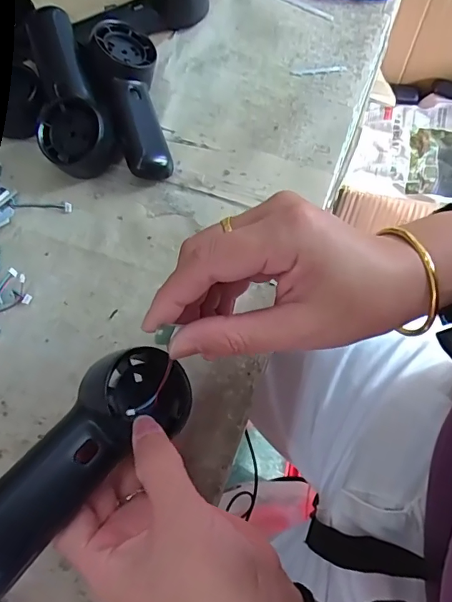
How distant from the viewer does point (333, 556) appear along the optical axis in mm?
355

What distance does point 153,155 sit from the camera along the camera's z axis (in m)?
0.396

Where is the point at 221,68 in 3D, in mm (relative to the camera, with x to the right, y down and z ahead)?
(-5, -225, 453)

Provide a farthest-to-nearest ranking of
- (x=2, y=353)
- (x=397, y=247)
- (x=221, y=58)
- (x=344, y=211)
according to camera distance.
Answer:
(x=344, y=211) > (x=221, y=58) > (x=2, y=353) > (x=397, y=247)

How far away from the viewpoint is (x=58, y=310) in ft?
1.217

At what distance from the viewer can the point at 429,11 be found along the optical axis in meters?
0.769

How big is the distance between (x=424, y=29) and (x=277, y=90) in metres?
0.536

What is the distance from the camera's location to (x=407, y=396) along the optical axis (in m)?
0.398

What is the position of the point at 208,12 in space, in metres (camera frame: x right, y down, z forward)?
(-0.017, -0.293, 0.477)

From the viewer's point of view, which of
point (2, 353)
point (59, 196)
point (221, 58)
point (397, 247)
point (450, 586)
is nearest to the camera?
point (450, 586)

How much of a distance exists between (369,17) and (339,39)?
42 mm

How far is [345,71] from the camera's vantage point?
445mm

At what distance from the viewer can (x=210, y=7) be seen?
1.577 feet

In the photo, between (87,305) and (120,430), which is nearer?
(120,430)

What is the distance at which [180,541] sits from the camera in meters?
0.220

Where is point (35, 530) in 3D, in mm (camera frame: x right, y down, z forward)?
(-97, 117, 237)

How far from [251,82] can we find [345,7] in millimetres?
132

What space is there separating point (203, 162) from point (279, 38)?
162 mm

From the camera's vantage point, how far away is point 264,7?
1.566 ft

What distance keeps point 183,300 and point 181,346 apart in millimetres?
25

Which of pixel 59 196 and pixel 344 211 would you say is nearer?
pixel 59 196

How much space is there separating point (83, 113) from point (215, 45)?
16.3 centimetres

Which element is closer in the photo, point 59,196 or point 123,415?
point 123,415
